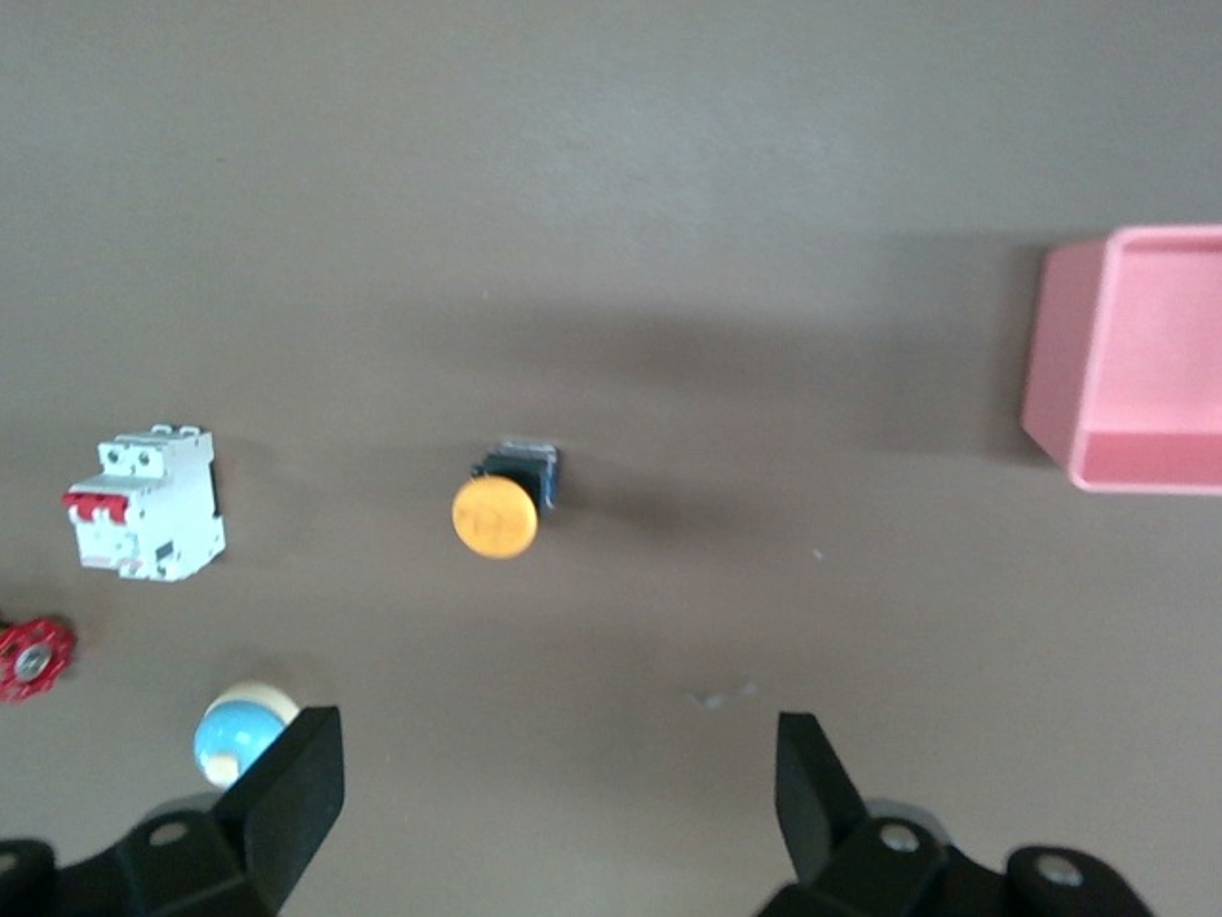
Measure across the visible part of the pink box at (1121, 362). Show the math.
Physical size ~ 11.0 cm
Edges: (1121, 230), (1121, 491)
Apparent size = 491 - 230 = 261 px
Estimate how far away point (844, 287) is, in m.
0.371
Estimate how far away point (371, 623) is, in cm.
45.3
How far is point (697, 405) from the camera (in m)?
0.395
